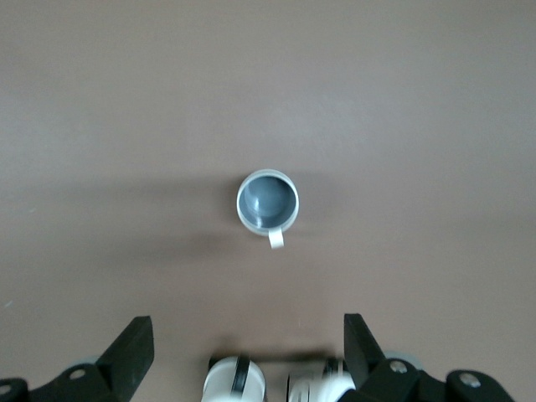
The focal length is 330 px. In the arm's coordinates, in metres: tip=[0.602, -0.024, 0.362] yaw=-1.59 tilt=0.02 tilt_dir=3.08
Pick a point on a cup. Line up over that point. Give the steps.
Cup: at (267, 202)
Going straight down, the gripper lands at: (261, 210)
Error right in the image ≈ 0.010 m
Error up in the image ≈ 0.013 m
Image right, in the arm's axes = (cos(yaw), sin(yaw)) = (cos(-1.59), sin(-1.59)) = (-0.019, -1.000)
Image up, in the arm's axes = (-sin(yaw), cos(yaw)) = (1.000, -0.019)
Move = error right × image right + error up × image up = 0.010 × (-0.019, -1.000) + 0.013 × (1.000, -0.019) = (0.013, -0.010) m
Goal = tip + move = (0.602, -0.024) + (0.013, -0.010) = (0.615, -0.034) m
Distance to move = √(0.013² + (-0.010)²) = 0.016 m
Already lined up (within 0.02 m)? 0.016 < 0.02, so yes
